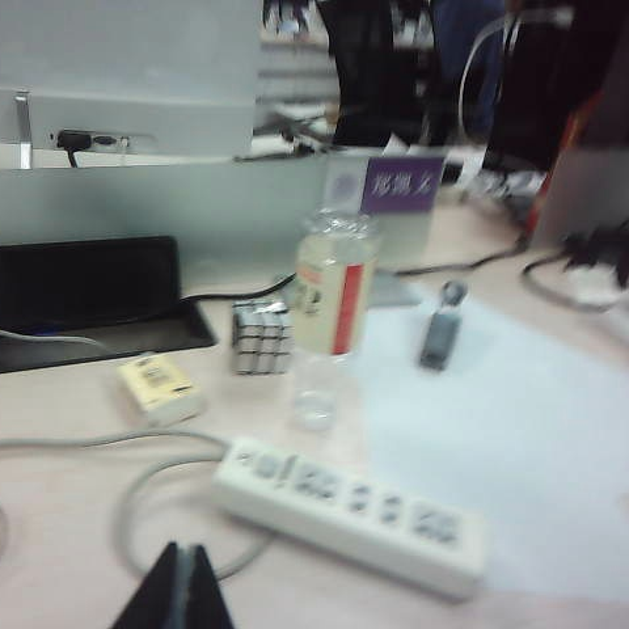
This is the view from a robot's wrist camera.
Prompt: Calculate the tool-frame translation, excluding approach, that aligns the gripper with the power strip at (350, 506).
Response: right 8.4 centimetres; down 24.7 centimetres

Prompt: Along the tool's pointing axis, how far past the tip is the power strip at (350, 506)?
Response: around 24.4 centimetres

